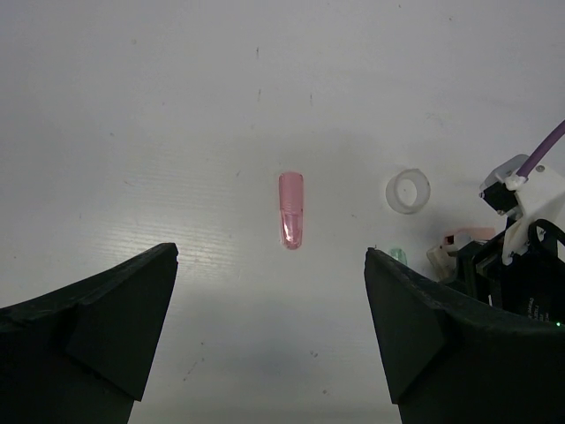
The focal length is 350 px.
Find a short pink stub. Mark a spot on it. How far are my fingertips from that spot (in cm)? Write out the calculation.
Where the fingertips would meet: at (268, 254), depth ≈ 14.9 cm
Short pink stub: at (291, 181), depth ≈ 38.8 cm
Forward = object depth − fingertip depth = 38.8 − 14.9 = 23.9 cm
Right of the fingertips ≈ 1.6 cm
Down from the fingertips ≈ -5.4 cm
Distance = √(forward² + right² + down²) = √(23.9² + 1.6² + (-5.4)²) = 24.6 cm
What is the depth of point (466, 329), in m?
0.067
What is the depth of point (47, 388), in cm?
7.0
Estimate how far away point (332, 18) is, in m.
0.453
